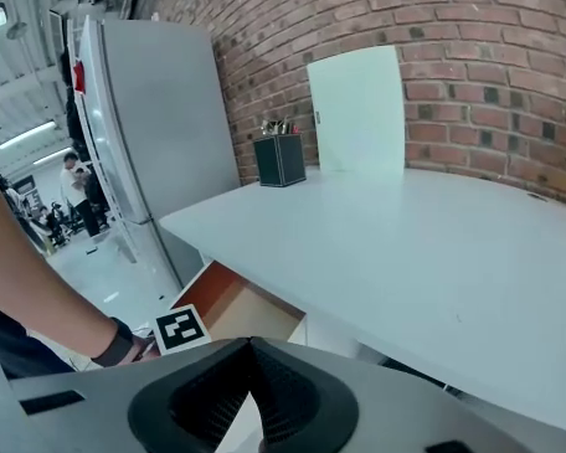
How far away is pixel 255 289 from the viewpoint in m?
0.445

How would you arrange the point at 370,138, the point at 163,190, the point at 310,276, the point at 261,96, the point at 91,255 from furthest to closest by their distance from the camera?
the point at 91,255
the point at 261,96
the point at 163,190
the point at 370,138
the point at 310,276

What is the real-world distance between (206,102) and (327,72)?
53.7 centimetres

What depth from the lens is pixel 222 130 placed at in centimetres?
80.7

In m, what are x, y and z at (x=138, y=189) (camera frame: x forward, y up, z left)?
(0.551, 0.143, 0.506)

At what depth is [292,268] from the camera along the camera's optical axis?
0.587 feet

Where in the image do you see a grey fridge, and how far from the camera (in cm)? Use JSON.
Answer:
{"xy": [153, 138], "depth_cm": 56.4}

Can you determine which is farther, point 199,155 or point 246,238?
point 199,155

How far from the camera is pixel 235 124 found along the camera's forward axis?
2.897 ft

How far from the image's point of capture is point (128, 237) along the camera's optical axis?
92.0 centimetres

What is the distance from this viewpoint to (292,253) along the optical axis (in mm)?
201

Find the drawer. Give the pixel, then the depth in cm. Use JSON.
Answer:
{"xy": [235, 304], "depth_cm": 42.5}

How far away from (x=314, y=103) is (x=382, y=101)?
0.187 m

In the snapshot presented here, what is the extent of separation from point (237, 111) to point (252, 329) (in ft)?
3.055

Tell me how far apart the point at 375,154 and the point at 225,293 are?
0.533m

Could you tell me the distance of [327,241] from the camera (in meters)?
0.215

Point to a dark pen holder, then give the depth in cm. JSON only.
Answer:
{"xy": [282, 158], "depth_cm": 40.6}

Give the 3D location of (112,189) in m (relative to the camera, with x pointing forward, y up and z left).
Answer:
(0.718, 0.208, 0.844)

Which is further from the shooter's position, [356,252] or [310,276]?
[356,252]

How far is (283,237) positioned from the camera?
23.5cm
